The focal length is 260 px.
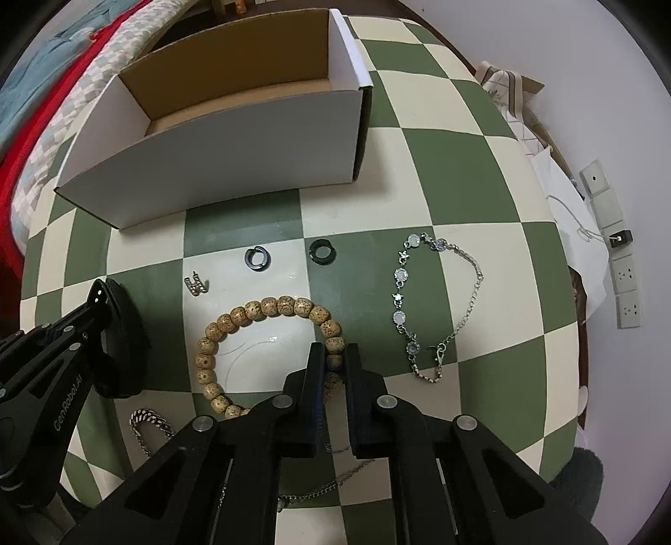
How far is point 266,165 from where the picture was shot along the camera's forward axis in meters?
0.123

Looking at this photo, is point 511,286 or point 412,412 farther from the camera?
point 511,286

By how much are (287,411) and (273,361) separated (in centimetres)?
5.8

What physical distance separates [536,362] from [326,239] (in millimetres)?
161

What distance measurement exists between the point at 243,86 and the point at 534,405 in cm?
33.4

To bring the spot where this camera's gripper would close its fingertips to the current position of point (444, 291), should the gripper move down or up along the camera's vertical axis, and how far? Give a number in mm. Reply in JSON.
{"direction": "up", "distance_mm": 33}

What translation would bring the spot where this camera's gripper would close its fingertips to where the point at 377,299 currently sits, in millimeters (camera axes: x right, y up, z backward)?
(22, 29, -7)

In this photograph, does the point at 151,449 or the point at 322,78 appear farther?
the point at 322,78

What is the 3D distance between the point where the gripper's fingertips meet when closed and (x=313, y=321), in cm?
2.1

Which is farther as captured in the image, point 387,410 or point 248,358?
point 248,358

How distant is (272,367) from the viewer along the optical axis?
129mm

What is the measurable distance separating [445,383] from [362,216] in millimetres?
107

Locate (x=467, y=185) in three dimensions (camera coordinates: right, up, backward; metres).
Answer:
(0.092, 0.069, -0.151)

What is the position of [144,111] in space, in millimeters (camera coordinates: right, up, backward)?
(-180, 165, -153)

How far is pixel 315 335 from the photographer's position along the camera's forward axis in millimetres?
132

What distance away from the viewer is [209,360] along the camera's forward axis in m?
0.127

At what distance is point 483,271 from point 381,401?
10.9cm

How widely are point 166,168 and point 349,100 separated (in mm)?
97

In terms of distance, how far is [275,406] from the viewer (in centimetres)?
7.6

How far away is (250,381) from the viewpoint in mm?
127

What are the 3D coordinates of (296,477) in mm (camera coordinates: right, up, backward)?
(-21, -110, -117)

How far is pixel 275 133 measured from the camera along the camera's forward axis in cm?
10.1

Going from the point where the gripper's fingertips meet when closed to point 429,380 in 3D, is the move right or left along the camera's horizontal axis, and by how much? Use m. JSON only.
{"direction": "right", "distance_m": 0.051}

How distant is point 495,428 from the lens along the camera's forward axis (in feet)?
0.399

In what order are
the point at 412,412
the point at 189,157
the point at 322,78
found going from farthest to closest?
the point at 322,78 → the point at 189,157 → the point at 412,412

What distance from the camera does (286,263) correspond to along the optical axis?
0.139 meters

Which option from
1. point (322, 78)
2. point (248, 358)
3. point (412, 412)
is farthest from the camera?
point (322, 78)
